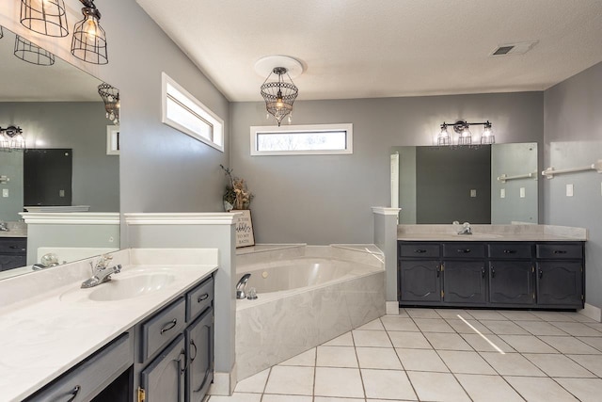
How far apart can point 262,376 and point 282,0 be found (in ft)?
8.50

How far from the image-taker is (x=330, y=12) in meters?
2.15

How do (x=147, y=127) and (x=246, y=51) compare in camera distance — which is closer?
(x=147, y=127)

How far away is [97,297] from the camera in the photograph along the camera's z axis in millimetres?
1390

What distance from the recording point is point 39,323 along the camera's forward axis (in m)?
1.01

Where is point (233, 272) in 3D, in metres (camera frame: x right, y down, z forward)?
(-0.44, 0.47, 1.97)

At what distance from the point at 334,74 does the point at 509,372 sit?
3.00 metres

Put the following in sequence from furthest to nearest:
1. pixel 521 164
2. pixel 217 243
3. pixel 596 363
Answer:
pixel 521 164 > pixel 596 363 > pixel 217 243

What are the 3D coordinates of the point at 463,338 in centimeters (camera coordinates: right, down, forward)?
(145, 123, 266)

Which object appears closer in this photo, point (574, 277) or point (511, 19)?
point (511, 19)

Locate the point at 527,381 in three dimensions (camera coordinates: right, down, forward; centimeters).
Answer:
(153, 122, 202)

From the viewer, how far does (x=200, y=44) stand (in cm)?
258

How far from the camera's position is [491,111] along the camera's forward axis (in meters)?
3.80

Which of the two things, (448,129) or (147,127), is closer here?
(147,127)

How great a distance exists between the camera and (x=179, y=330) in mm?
1432

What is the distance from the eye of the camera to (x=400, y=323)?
119 inches

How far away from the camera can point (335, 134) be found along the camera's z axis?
4.02m

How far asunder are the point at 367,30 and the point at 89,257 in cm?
247

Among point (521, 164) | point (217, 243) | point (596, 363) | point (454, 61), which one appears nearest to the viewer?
point (217, 243)

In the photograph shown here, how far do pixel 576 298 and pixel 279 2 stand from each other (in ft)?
13.4

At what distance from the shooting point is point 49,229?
141cm

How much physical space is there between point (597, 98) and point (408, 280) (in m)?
2.62

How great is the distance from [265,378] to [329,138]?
292cm
